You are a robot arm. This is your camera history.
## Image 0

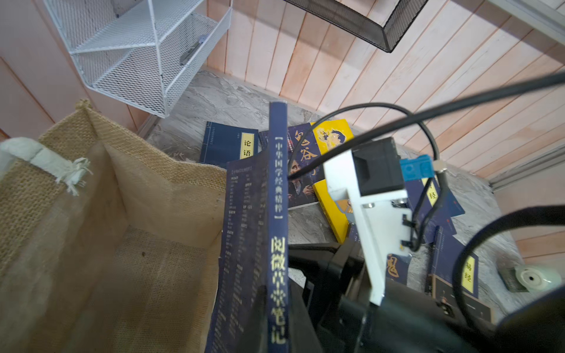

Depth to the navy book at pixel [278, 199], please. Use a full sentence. From where the picture was taken, the navy book at pixel [278, 199] is about 8.2cm away.
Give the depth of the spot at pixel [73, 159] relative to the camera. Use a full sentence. The spot at pixel [73, 159] appears at a camera distance of 19.8cm.
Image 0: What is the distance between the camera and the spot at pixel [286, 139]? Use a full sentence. The spot at pixel [286, 139] lies at roughly 8.8cm from the camera.
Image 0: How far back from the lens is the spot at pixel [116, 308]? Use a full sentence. Measured from the camera, the spot at pixel [116, 308] is 29.2cm away.
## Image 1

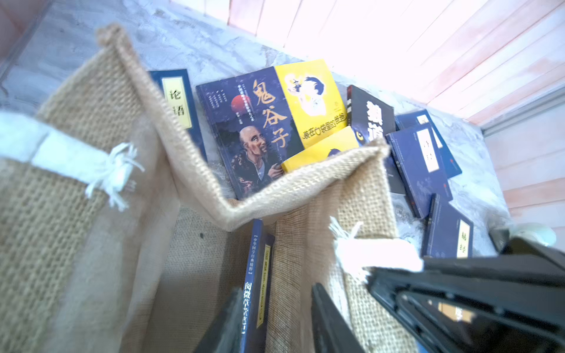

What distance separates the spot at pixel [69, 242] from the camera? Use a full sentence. From where the picture was taken, the spot at pixel [69, 242] is about 8.4cm away.
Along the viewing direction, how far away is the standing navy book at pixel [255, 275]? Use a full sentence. The standing navy book at pixel [255, 275] is at a depth of 16.2cm.
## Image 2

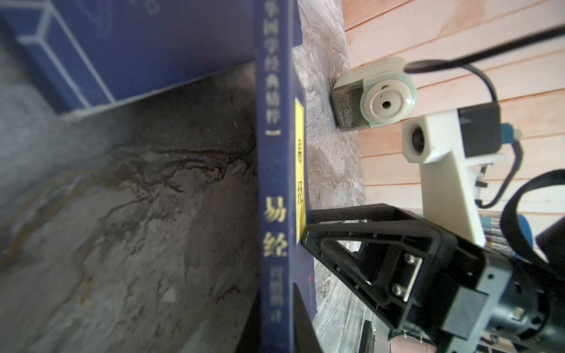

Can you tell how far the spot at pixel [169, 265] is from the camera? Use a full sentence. The camera is separated from the spot at pixel [169, 265] by 8.3cm.
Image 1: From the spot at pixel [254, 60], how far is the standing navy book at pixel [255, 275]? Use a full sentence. distance from the spot at pixel [254, 60] to the standing navy book at pixel [255, 275] is roughly 39.5cm
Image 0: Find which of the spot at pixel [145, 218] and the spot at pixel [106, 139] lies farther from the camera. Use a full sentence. Between the spot at pixel [145, 218] and the spot at pixel [106, 139], the one lying at greater depth is the spot at pixel [145, 218].
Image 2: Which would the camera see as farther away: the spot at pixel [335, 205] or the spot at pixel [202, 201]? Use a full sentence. Given the spot at pixel [335, 205] and the spot at pixel [202, 201], the farther one from the lens is the spot at pixel [335, 205].
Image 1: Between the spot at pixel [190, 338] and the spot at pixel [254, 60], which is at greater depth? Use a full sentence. Of the pair the spot at pixel [190, 338] and the spot at pixel [254, 60], the one farther out is the spot at pixel [254, 60].
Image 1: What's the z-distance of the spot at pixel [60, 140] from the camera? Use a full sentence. The depth at the spot at pixel [60, 140] is 7.6cm.
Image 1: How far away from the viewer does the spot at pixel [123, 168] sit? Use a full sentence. The image puts the spot at pixel [123, 168] at a depth of 9.4cm.
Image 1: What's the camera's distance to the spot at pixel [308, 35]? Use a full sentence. Along the camera's viewing axis, the spot at pixel [308, 35] is 44.8cm out.
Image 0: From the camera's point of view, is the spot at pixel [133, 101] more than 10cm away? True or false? True
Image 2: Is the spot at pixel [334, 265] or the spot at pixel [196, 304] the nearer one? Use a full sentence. Between the spot at pixel [334, 265] and the spot at pixel [196, 304], the lens is nearest to the spot at pixel [196, 304].
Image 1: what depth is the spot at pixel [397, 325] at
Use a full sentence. The depth at the spot at pixel [397, 325] is 9.7cm.
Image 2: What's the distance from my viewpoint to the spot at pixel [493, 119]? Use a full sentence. The camera's distance to the spot at pixel [493, 119] comes out to 12.0cm.
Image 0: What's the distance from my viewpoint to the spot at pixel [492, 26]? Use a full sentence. The distance between the lens and the spot at pixel [492, 26] is 44.7cm.
